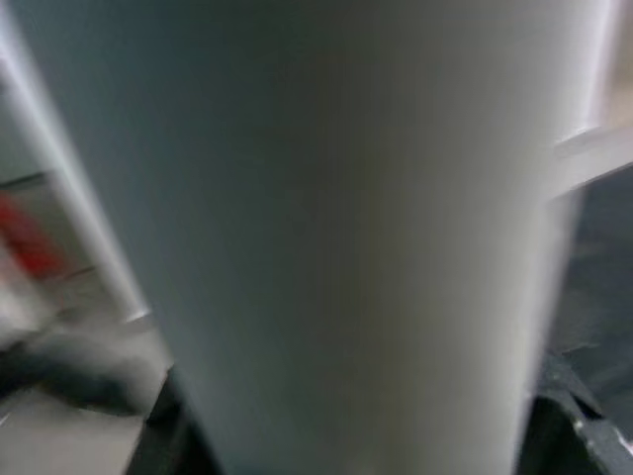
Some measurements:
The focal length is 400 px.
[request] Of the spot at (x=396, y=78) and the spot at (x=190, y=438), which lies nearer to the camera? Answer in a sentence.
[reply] When the spot at (x=396, y=78) and the spot at (x=190, y=438) are compared by distance to the camera, the closer is the spot at (x=396, y=78).
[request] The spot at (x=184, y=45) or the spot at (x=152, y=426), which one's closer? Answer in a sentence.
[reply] Looking at the spot at (x=152, y=426) and the spot at (x=184, y=45), the camera sits closer to the spot at (x=184, y=45).
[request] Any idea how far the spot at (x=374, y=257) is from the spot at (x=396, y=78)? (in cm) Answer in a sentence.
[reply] From the spot at (x=374, y=257) to the spot at (x=396, y=78) it is 1.8cm.
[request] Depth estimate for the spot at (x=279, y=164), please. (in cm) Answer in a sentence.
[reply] The range from the camera to the spot at (x=279, y=164) is 4.0cm.
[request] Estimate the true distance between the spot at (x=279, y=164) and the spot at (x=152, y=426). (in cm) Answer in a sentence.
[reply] Going straight from the spot at (x=279, y=164) to the spot at (x=152, y=426) covers 4.9cm.
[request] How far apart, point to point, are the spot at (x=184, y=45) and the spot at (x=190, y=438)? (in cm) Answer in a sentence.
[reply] The vector from the spot at (x=184, y=45) to the spot at (x=190, y=438) has a length of 5.6cm.
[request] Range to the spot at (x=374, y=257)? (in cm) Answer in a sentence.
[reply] From the lens, the spot at (x=374, y=257) is about 4.4cm away.
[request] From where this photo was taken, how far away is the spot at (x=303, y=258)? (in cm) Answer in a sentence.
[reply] The distance from the camera to the spot at (x=303, y=258) is 4.4cm.
